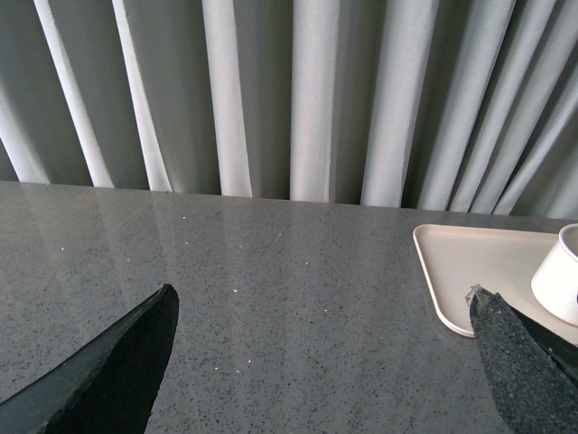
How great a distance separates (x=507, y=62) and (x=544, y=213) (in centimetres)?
31.0

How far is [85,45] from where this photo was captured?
554 mm

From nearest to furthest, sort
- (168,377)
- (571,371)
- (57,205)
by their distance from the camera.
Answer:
1. (571,371)
2. (168,377)
3. (57,205)

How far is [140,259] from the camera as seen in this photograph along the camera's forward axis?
1.672 feet

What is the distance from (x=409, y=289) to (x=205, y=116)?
440 millimetres

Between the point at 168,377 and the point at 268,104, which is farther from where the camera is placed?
the point at 268,104

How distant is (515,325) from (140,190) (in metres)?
0.708

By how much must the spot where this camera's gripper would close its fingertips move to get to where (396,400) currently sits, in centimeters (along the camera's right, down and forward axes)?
(9.2, 14.6, 23.3)

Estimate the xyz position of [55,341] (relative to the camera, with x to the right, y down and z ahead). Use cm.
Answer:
(-25.2, 12.9, 38.6)

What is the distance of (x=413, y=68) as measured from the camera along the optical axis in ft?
1.677

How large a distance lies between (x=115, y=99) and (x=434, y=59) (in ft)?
1.731

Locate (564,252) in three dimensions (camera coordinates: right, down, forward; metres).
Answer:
(0.301, 0.034, 0.389)

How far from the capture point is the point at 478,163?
0.581m

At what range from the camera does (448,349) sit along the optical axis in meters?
0.386

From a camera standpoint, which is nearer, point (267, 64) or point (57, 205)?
point (267, 64)

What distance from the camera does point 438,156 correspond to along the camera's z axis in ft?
1.957

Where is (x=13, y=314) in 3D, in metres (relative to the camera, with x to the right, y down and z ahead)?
(-0.323, 0.108, 0.419)

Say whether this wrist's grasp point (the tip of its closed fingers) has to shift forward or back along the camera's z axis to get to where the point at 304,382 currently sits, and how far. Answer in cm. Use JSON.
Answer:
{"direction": "forward", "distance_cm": 24.8}

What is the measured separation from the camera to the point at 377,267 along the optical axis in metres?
0.505

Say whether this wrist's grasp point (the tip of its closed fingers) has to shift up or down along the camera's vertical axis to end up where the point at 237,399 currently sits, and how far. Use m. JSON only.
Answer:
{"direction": "down", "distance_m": 0.143}

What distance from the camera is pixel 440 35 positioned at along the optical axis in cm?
51.3

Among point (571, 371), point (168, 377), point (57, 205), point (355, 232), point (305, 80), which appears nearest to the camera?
point (571, 371)

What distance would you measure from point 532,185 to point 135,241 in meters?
0.667

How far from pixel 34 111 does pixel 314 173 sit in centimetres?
51.6

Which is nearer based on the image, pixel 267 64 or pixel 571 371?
pixel 571 371

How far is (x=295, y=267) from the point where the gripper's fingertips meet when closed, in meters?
0.402

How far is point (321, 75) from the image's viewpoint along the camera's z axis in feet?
1.725
